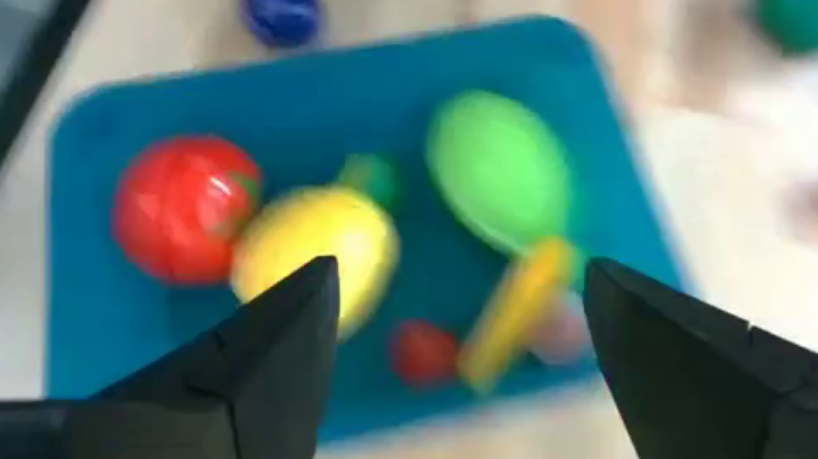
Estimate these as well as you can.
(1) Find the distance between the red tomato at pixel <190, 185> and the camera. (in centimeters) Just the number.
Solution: 18.7
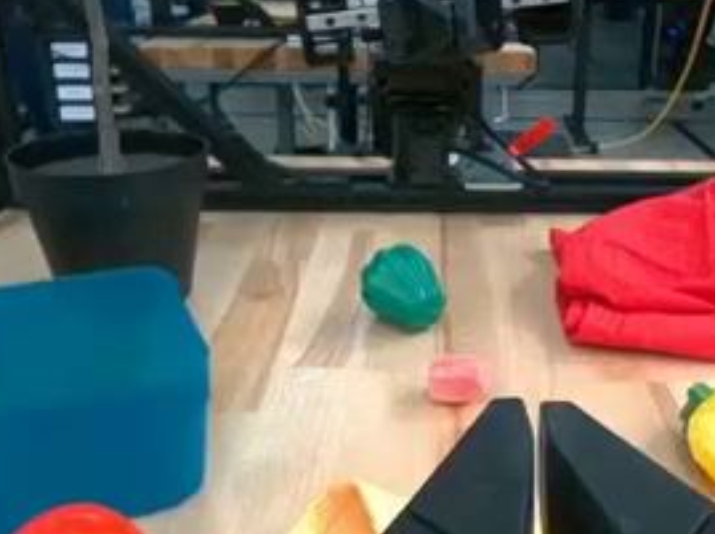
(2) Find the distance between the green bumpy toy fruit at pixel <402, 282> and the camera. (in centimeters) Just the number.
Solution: 52.0
